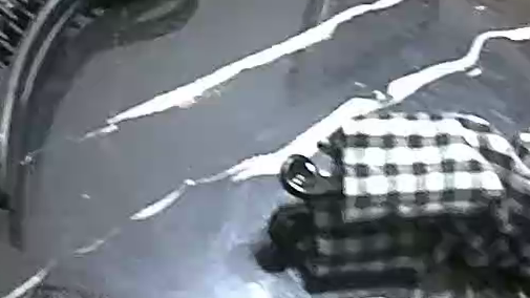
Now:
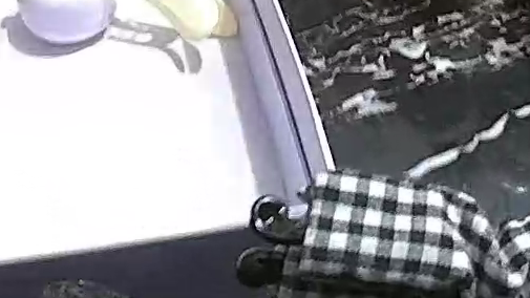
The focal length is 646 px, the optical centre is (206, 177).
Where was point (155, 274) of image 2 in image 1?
out of view
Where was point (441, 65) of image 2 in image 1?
out of view
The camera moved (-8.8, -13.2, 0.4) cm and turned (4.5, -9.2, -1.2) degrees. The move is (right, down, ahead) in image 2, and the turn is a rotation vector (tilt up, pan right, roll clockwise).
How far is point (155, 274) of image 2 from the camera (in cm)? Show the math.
In image 1: out of view, so can't triangulate
Depth by eye ≈ 19.1 cm
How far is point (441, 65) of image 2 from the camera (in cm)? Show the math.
In image 1: out of view, so can't triangulate
Depth by eye ≈ 29.4 cm
